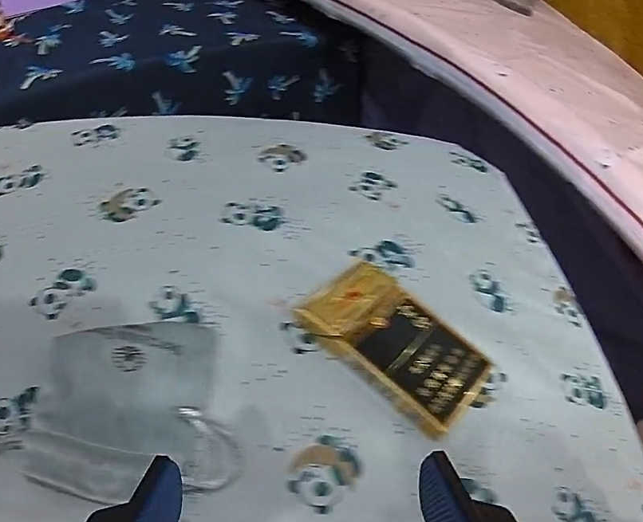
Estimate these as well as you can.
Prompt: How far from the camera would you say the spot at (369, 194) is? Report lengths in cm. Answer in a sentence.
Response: The spot at (369, 194) has a depth from the camera of 33.6 cm.

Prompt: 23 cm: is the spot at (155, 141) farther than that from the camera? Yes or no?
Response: yes

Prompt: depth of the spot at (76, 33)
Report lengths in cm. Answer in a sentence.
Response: The spot at (76, 33) lies at roughly 53.6 cm from the camera.

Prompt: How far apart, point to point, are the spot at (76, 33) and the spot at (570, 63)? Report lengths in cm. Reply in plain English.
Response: Straight-line distance, the spot at (76, 33) to the spot at (570, 63): 72.7 cm.

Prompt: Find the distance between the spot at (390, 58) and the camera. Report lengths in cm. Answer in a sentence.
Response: Seen from the camera, the spot at (390, 58) lies at a depth of 69.3 cm.

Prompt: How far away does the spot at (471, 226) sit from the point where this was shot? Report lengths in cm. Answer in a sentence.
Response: Relative to the camera, the spot at (471, 226) sits at a depth of 34.0 cm.

